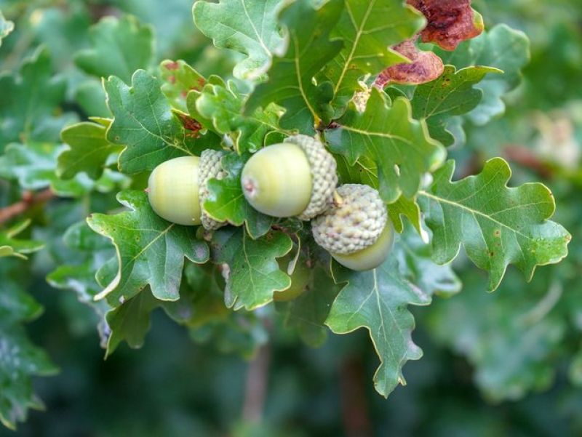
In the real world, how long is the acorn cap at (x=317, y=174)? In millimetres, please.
18 millimeters
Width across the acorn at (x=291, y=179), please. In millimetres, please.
18 millimeters
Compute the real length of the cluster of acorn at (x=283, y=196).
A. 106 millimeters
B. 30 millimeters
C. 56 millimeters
C
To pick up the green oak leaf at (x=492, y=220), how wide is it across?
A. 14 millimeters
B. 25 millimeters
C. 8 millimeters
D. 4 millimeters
B
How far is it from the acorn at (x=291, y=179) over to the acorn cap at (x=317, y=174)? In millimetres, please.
8 millimeters
